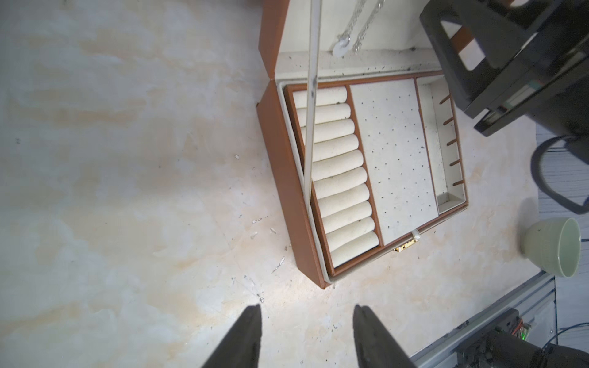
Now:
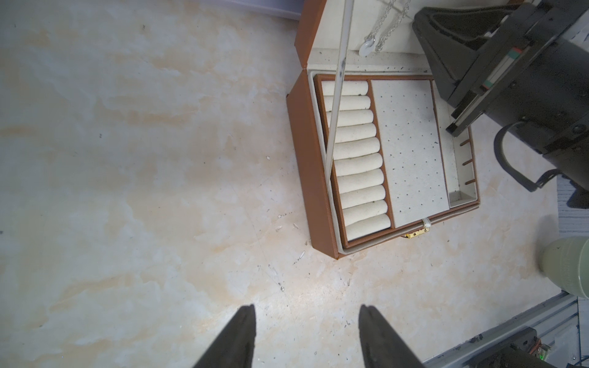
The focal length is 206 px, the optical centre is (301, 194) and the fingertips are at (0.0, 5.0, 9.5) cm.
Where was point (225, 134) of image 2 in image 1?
[183, 132]
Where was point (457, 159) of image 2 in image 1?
[444, 159]
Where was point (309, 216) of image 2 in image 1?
[287, 220]
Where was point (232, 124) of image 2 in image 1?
[191, 119]
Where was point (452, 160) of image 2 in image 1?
[438, 160]
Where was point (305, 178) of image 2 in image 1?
[281, 188]
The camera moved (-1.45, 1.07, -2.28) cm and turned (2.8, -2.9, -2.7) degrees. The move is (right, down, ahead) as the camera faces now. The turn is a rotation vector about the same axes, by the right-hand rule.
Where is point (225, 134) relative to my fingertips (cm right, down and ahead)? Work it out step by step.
In image 1: (183, 132)
Lens distortion: small
With the camera's turn undone = (183, 132) rotated by (-2.8, 2.9, 2.7) degrees = (201, 139)
Disparity in x = 201 − 225 = -24 px
Pixels from centre = 201 − 301 = -100 px
Depth = (focal length × move right − pixels from centre × move ahead) / disparity = (206 × (-1.45) − (-100) × (-2.28)) / (-24) = (-298.7 − 228) / (-24) = -526.7 / (-24) = 21.9 cm
Right of the camera ≈ -8.1 cm
Down from the camera ≈ -5.9 cm
Offset = (right, down, depth) − fingertips = (-8.1, -5.9, 21.9) − (0.0, 5.0, 9.5) = (-8.1, -10.9, 12.4) cm
Between the fingers? no
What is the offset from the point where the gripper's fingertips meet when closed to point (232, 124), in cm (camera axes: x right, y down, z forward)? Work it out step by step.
In image 1: (191, 119)
Lens distortion: small
With the camera's turn undone = (191, 119) rotated by (-2.8, 2.9, 2.7) degrees = (209, 127)
Disparity in x = 209 − 232 = -23 px
Pixels from centre = 209 − 301 = -92 px
Depth = (focal length × move right − pixels from centre × move ahead) / disparity = (206 × (-1.45) − (-92) × (-2.28)) / (-23) = (-298.7 − 209.76) / (-23) = -508.46 / (-23) = 22.1 cm
Right of the camera ≈ -7.4 cm
Down from the camera ≈ -7.1 cm
Offset = (right, down, depth) − fingertips = (-7.4, -7.1, 22.1) − (0.0, 5.0, 9.5) = (-7.4, -12.1, 12.6) cm
Between the fingers? no
